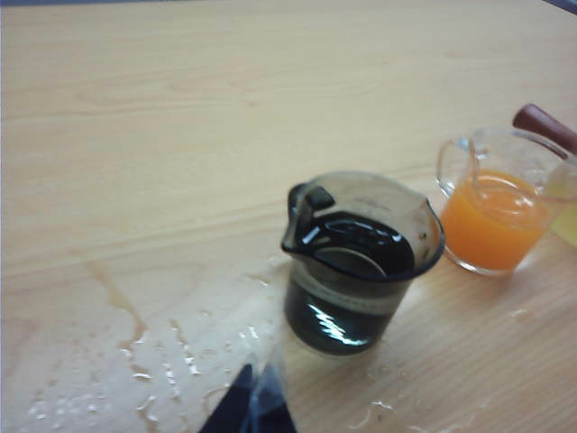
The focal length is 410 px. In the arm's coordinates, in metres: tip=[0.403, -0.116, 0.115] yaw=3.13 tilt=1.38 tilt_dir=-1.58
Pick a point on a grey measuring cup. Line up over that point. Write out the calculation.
Grey measuring cup: at (359, 262)
Where the gripper would land: below the picture
Offset right in the picture ~ 0.039 m
Offset up in the picture ~ 0.085 m
Picture right, in the arm's axes = (cos(yaw), sin(yaw)) = (cos(3.13), sin(3.13)) = (-1.000, 0.012)
Picture up, in the arm's axes = (-sin(yaw), cos(yaw)) = (-0.012, -1.000)
Move = offset right * picture right + offset up * picture up = 0.039 * (-1.000, 0.012) + 0.085 * (-0.012, -1.000) = (-0.040, -0.085) m
New position = tip + move = (0.403, -0.116) + (-0.040, -0.085) = (0.363, -0.201) m
Length of the move = sqrt((-0.040)**2 + (-0.085)**2) = 0.094 m
Already lined up (within 0.02 m)? 0.094 >= 0.02, so no
